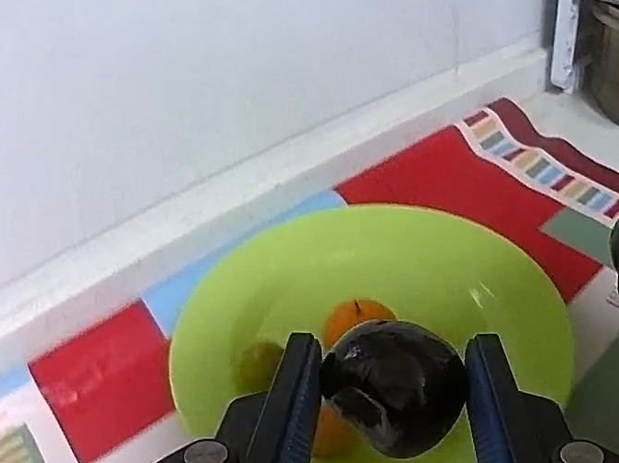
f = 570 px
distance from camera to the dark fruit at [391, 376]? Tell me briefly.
Looks like 0.108 m.

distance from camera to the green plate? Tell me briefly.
Looks like 0.339 m.

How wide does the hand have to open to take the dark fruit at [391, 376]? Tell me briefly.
Something like 0.029 m.

